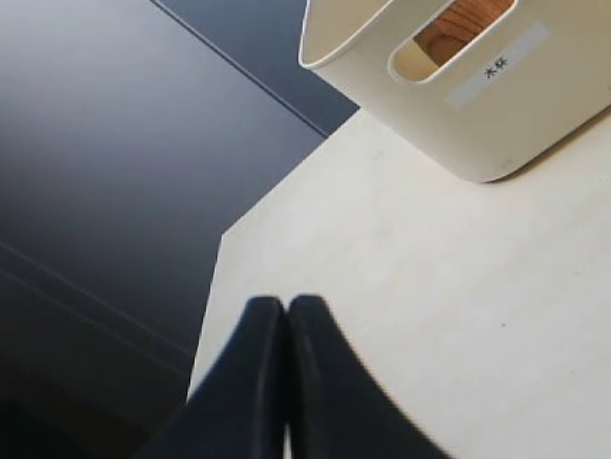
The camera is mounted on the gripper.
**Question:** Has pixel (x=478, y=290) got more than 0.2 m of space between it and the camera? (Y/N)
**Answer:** Y

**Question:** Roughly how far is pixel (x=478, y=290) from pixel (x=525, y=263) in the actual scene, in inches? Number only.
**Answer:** 1.3

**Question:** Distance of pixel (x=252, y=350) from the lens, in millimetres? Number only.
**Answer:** 98

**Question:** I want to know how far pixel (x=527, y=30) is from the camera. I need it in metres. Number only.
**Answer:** 0.397

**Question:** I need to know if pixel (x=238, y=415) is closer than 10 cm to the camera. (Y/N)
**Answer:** Y

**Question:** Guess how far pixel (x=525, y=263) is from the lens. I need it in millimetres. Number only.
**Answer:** 415

